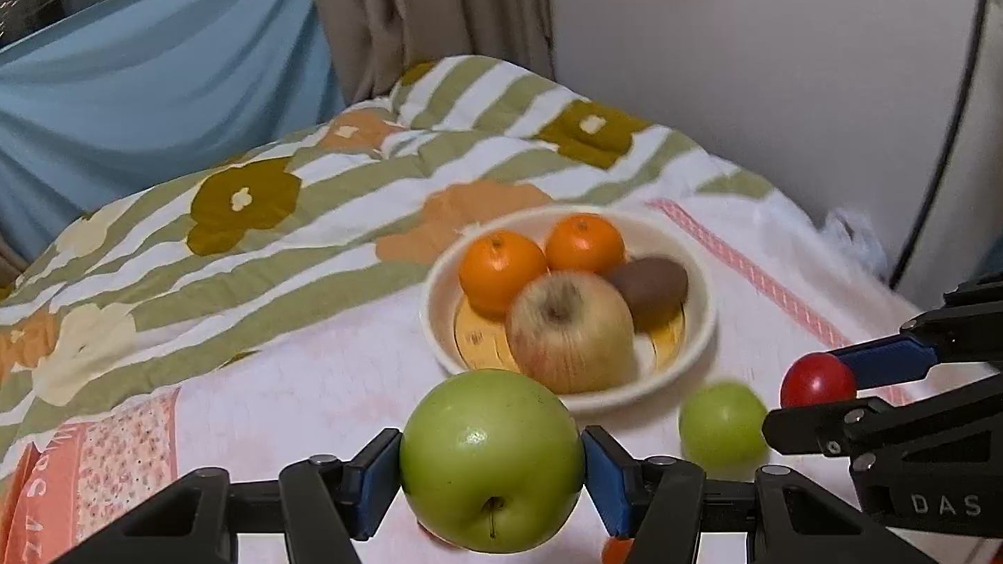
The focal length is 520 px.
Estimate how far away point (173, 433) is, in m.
0.335
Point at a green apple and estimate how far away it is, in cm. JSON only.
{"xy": [493, 460], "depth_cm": 12.2}
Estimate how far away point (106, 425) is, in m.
0.350
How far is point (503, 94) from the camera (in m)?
1.067
